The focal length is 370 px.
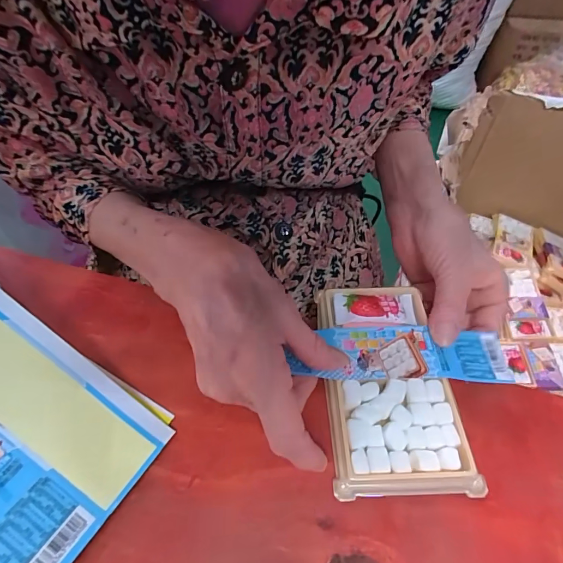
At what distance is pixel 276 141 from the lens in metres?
0.246

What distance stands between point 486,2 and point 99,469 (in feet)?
1.202

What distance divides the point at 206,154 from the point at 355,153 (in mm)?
117

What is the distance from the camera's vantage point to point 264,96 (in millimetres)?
226

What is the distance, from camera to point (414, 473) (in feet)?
0.648

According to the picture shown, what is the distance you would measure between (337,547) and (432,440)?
7.5cm

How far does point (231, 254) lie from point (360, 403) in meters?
0.117

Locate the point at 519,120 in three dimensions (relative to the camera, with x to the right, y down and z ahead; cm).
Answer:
(39.9, -27.0, 61.7)

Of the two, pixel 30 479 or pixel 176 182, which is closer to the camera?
pixel 30 479

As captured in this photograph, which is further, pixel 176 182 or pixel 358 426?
pixel 176 182

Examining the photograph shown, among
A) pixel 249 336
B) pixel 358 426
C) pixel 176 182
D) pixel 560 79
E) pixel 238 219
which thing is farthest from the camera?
pixel 560 79

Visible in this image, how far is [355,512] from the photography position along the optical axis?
0.196 meters

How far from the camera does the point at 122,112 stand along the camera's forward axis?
22.6 centimetres

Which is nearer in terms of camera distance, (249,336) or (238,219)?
(249,336)

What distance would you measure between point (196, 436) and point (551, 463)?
8.07 inches

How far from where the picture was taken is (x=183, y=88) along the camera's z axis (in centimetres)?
22.1

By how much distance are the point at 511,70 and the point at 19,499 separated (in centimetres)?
202.3

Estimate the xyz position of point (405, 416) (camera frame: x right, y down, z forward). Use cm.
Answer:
(7.1, 7.8, 21.3)

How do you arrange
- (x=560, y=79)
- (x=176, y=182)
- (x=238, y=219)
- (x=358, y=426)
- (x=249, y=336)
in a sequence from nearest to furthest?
(x=249, y=336), (x=358, y=426), (x=176, y=182), (x=238, y=219), (x=560, y=79)

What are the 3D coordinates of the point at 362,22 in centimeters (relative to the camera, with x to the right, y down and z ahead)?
(4.0, -12.7, 18.1)

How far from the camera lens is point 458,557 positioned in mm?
184

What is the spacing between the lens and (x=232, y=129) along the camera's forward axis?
0.235 m

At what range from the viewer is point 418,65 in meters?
0.243
